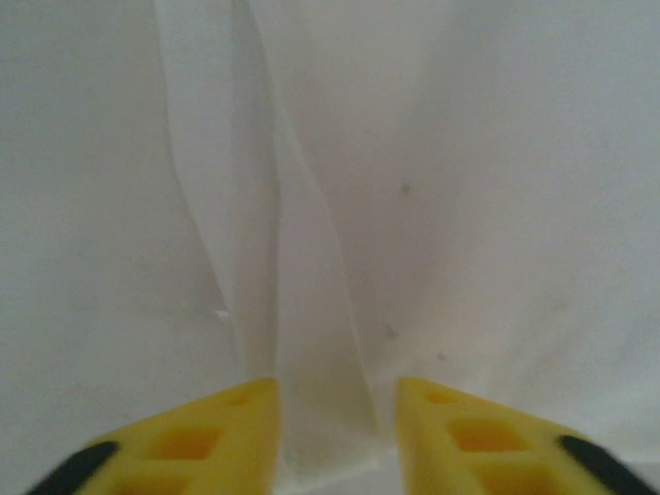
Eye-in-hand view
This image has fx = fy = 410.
Quick check: fingertips to the t-shirt located at (321,341), along the approach axis, how far (centimetres)? Number only. -> 1.0
Give the lateral move that would center the gripper on the t-shirt located at (321,341). Give it in centimetres. Number only. Count right as positive. -> -0.4
In the wrist camera's image, what's the vertical gap between the t-shirt located at (321,341) and the gripper's pointing direction (centimetres)? Number only. Use signs: + is down. -> -0.8
